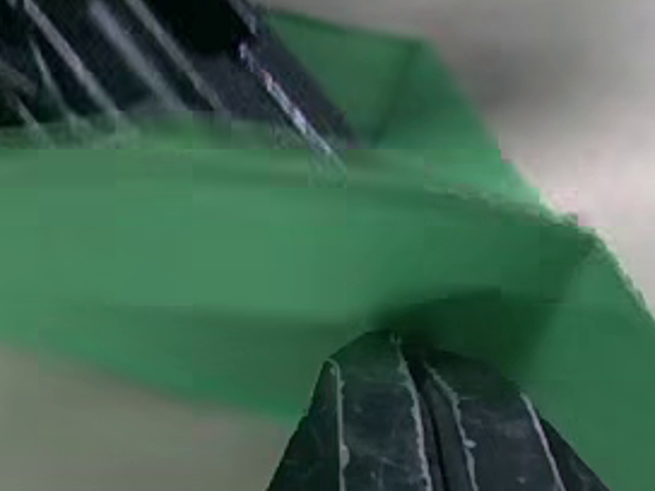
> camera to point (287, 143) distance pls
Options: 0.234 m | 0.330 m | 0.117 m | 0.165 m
0.117 m
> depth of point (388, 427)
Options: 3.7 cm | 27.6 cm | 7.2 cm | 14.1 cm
7.2 cm
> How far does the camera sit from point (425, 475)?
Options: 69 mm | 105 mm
69 mm
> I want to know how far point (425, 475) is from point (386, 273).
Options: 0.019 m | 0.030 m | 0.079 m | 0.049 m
0.030 m
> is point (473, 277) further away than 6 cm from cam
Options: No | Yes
Yes
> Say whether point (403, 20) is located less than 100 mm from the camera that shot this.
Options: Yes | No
No
